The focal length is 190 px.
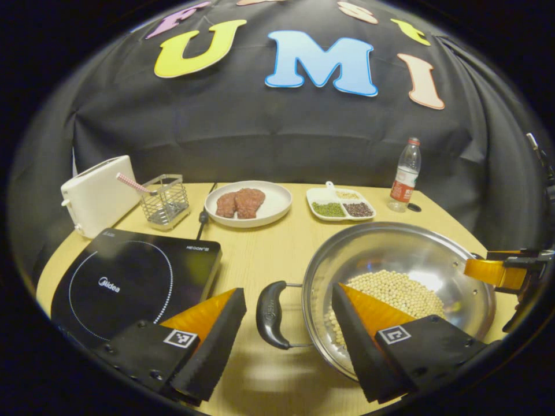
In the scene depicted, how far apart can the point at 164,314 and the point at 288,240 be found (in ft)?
0.87

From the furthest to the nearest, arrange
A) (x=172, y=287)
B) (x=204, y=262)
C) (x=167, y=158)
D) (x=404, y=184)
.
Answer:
1. (x=167, y=158)
2. (x=404, y=184)
3. (x=204, y=262)
4. (x=172, y=287)

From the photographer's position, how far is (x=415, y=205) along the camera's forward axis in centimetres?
48.1

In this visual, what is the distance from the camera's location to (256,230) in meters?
0.39

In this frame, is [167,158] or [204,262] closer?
[204,262]

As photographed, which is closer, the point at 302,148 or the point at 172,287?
the point at 172,287

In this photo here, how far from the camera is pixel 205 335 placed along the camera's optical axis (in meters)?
0.08

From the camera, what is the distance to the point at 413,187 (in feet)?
1.32

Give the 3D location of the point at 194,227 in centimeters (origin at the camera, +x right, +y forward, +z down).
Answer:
(-19.0, 39.1, 5.0)

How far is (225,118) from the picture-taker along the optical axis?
0.50 m

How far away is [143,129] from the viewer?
483 mm

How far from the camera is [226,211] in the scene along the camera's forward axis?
42.7 cm

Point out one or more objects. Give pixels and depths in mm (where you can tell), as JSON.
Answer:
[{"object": "wire basket", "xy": [164, 199]}, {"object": "black induction cooktop", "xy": [132, 280], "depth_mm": 174}, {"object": "water bottle", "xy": [405, 176]}, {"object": "white toaster", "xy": [97, 193]}, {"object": "steel pot", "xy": [387, 248], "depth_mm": 259}]

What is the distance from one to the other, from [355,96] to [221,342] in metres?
0.69

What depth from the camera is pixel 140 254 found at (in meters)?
0.22

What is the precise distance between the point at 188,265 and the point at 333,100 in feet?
2.01

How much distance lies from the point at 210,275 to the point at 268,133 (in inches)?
19.16

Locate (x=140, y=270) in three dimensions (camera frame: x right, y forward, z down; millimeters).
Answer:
(-195, 193, 98)
